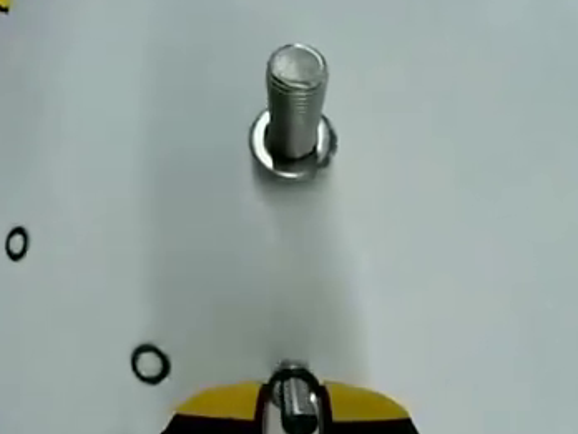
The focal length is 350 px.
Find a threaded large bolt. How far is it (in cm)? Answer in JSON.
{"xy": [296, 70], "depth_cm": 9.7}
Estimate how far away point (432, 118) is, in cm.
16.6
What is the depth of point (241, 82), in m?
0.172
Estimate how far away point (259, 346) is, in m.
0.144
